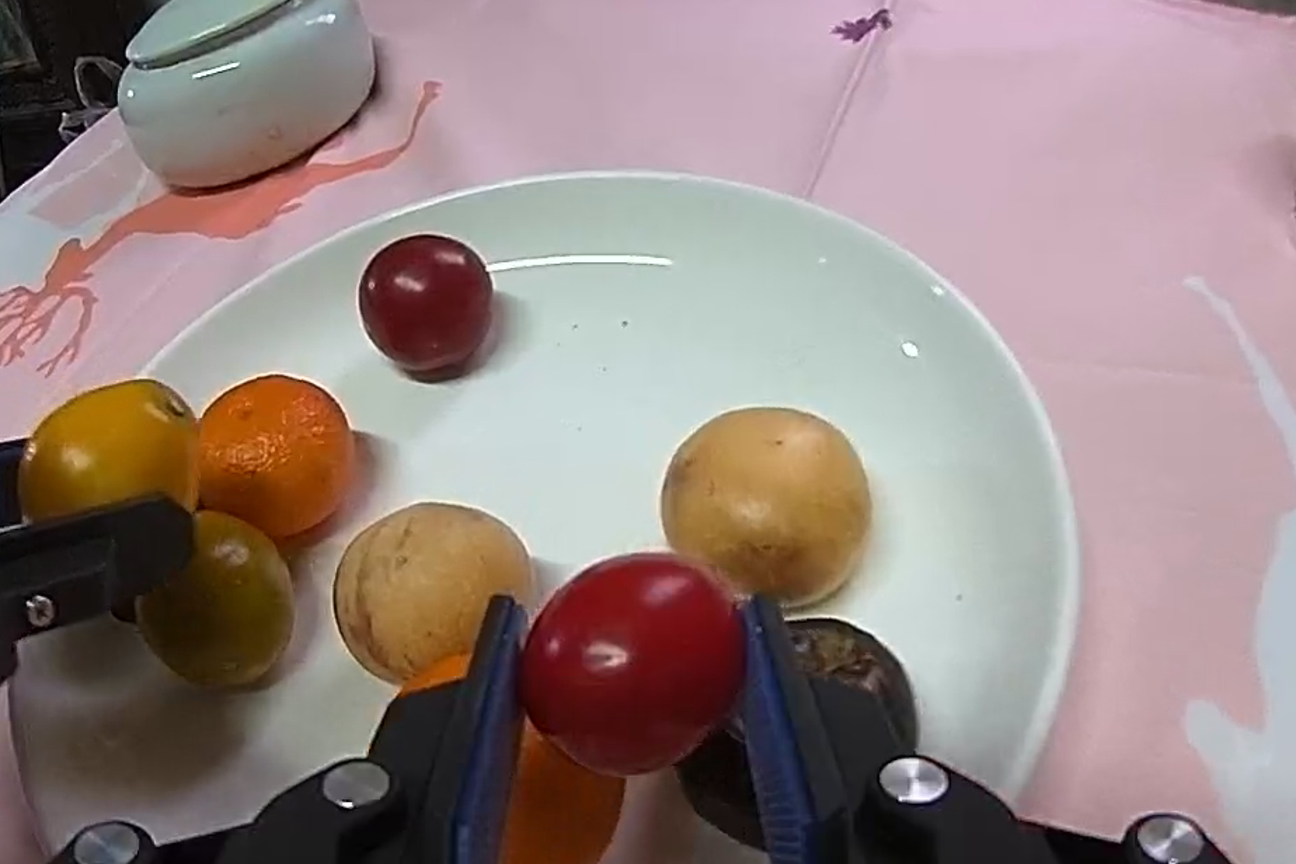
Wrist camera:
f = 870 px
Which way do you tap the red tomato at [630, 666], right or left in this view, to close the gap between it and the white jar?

left

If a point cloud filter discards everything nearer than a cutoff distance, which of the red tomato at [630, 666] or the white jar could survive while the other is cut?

the white jar

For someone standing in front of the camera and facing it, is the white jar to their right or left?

right

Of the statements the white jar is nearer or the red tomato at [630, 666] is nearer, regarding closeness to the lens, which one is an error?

the white jar is nearer

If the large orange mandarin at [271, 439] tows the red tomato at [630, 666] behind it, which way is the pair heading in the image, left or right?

left

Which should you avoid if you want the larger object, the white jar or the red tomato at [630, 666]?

the red tomato

